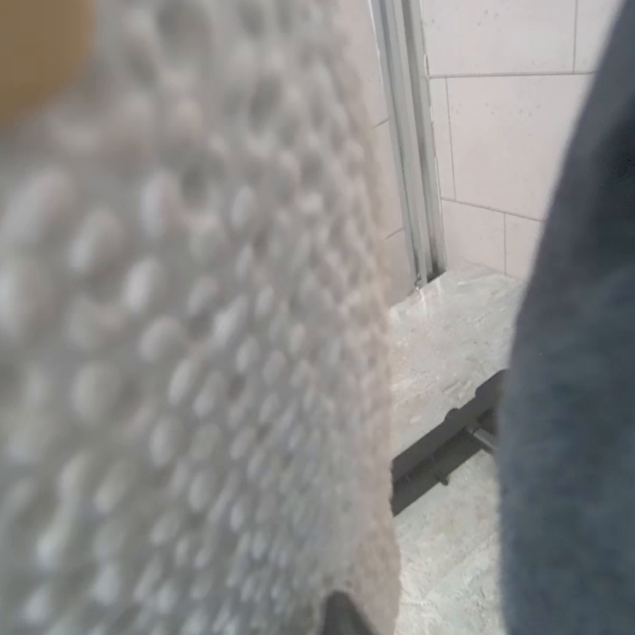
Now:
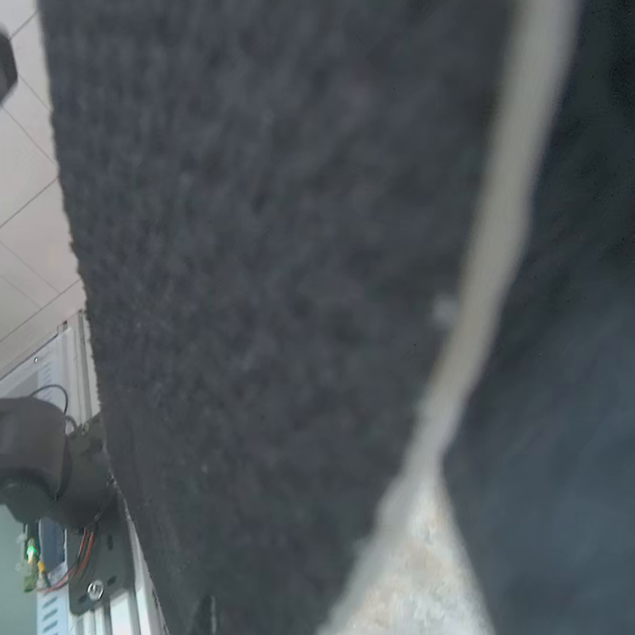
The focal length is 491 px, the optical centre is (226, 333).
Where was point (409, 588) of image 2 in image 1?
out of view
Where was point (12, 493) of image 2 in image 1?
out of view
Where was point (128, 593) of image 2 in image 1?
out of view
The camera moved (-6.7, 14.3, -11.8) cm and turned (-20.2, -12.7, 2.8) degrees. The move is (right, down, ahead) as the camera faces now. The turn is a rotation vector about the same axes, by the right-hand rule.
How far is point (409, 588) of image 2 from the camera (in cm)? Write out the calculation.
Same point in image 1: out of view, so can't triangulate
Depth ≈ 34.0 cm
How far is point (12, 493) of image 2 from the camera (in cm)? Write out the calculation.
Same point in image 1: out of view, so can't triangulate
Depth ≈ 44.5 cm
